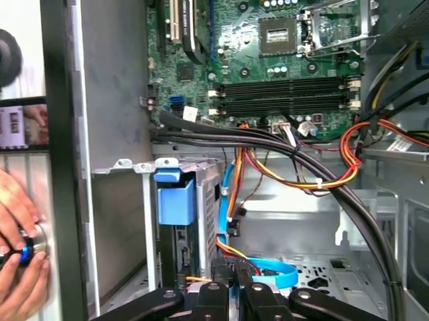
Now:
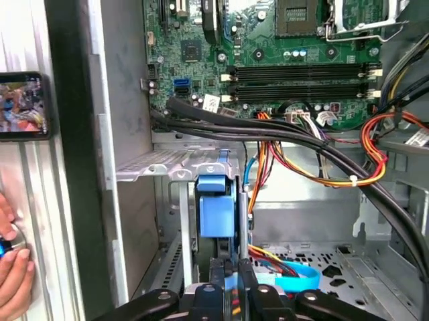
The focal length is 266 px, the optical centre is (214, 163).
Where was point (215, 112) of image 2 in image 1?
[194, 121]
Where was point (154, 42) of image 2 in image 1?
[154, 66]
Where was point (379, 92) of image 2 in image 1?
[358, 102]
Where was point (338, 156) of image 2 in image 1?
[308, 160]
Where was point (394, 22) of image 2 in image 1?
[366, 36]
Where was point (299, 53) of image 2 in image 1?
[280, 70]
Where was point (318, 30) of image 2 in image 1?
[299, 48]
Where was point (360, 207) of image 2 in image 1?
[341, 216]
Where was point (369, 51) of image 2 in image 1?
[350, 65]
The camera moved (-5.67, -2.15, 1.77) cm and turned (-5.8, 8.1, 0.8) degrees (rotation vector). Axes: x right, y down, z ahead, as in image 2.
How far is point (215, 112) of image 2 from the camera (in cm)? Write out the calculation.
In image 1: (194, 121)
Lens distortion: small
With the camera's turn undone = (194, 121) rotated by (5.8, -8.1, -0.8) degrees = (154, 92)
Disparity in x = 154 - 215 = -61 px
Pixels from centre = 154 - 214 = -60 px
Depth = (focal length * move right - pixels from centre * move ahead) / disparity = (266 * (-5.67) - (-60) * 1.77) / (-61) = (-1508.22 - (-106.2)) / (-61) = -1402.02 / (-61) = 23.0 cm
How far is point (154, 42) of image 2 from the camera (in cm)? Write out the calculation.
In image 1: (154, 66)
Lens distortion: small
With the camera's turn undone = (154, 66) rotated by (5.8, -8.1, -0.8) degrees = (107, 30)
Disparity in x = 107 - 154 = -47 px
Pixels from centre = 107 - 214 = -107 px
Depth = (focal length * move right - pixels from centre * move ahead) / disparity = (266 * (-5.67) - (-107) * 1.77) / (-47) = (-1508.22 - (-189.39)) / (-47) = -1318.83 / (-47) = 28.1 cm
